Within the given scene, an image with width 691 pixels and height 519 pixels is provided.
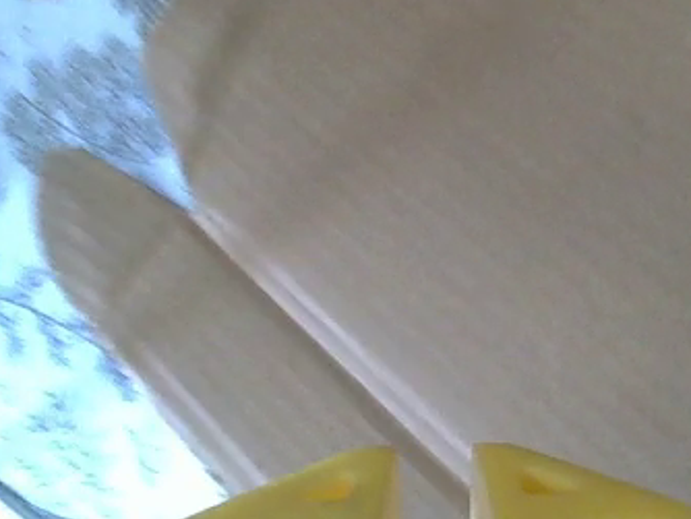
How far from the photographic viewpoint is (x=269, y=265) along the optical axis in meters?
0.230

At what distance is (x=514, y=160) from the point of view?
196 mm

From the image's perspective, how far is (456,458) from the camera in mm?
202

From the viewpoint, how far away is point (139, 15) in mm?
257

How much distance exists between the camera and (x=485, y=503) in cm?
8.4

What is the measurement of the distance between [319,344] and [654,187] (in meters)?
0.096

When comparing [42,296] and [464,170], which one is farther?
[42,296]

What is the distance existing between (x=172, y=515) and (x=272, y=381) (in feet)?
0.168

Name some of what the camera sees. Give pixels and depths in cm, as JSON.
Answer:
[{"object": "patterned table", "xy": [29, 94], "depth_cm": 27.9}]

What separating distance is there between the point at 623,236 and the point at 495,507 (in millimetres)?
121

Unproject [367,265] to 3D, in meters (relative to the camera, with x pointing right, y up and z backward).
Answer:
(0.006, -0.001, -0.215)

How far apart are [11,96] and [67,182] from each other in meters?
0.042

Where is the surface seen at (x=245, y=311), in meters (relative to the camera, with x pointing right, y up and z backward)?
(-0.028, -0.014, -0.233)

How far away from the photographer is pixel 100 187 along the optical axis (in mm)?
262

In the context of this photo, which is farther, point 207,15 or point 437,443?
point 207,15

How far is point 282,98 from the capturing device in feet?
0.753

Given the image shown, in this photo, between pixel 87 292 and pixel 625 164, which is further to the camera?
pixel 87 292

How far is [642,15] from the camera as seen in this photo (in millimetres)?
182
